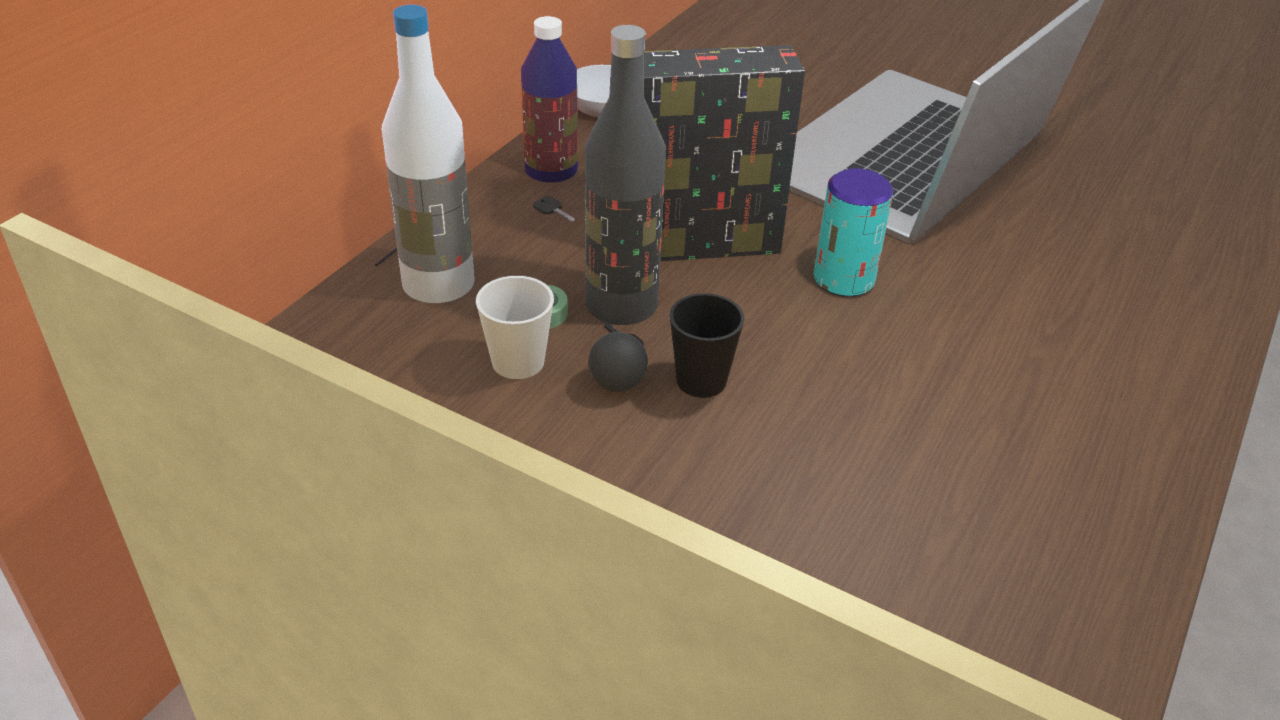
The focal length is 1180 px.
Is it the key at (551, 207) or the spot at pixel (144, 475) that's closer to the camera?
The spot at pixel (144, 475)
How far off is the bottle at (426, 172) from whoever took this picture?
1.11 m
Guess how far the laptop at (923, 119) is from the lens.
1.51 m
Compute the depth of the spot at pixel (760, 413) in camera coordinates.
1.11 m
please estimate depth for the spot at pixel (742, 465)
1.06 m
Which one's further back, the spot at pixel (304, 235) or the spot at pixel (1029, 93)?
The spot at pixel (304, 235)
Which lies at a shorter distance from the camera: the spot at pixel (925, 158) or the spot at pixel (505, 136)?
The spot at pixel (925, 158)
